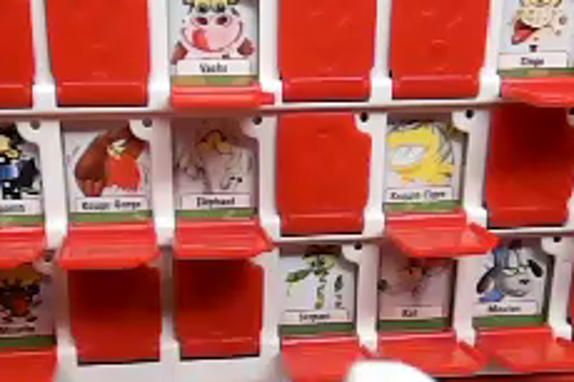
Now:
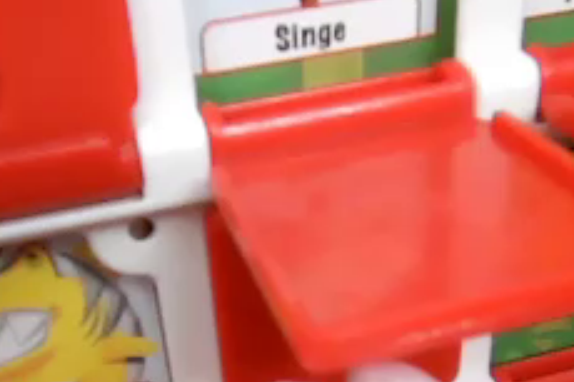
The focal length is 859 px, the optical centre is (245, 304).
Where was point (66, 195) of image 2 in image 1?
[455, 92]
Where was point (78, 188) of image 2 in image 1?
[460, 90]
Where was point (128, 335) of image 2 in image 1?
[448, 163]
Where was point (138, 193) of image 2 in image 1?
[475, 96]
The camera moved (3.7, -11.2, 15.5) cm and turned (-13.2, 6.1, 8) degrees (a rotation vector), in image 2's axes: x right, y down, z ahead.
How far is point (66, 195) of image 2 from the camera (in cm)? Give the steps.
In image 1: (455, 92)
Lens distortion: small
Without the rotation = (455, 92) rotated by (13.2, -6.1, -8) degrees = (327, -152)
Disparity in y = -152 - 195 = -347 px
Pixels from centre = -152 - 304 = -456 px
Depth = (focal length · move down - pixels from centre · move ahead) / disparity = (859 · (-11.2) - (-456) · 15.5) / (-347) = (-9620.8 - (-7068)) / (-347) = -2552.8 / (-347) = 7.4 cm
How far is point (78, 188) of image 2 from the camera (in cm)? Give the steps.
In image 1: (460, 90)
Lens distortion: small
Without the rotation = (460, 90) rotated by (13.2, -6.1, -8) degrees = (332, -155)
Disparity in y = -155 - 188 = -343 px
Pixels from centre = -155 - 304 = -459 px
Depth = (focal length · move down - pixels from centre · move ahead) / disparity = (859 · (-11.2) - (-459) · 15.5) / (-343) = (-9620.8 - (-7114.5)) / (-343) = -2506.3 / (-343) = 7.3 cm
